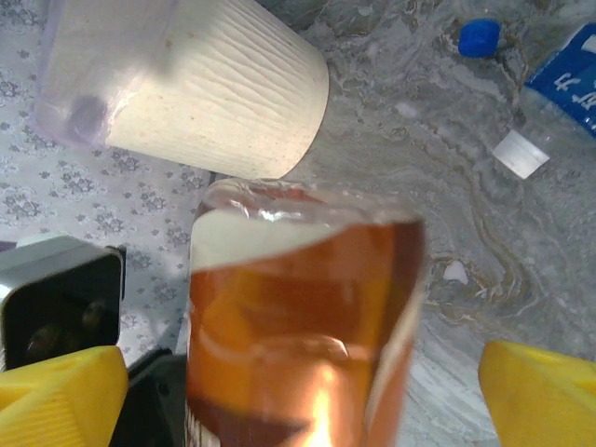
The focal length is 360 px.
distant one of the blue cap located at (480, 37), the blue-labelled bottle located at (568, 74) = The blue cap.
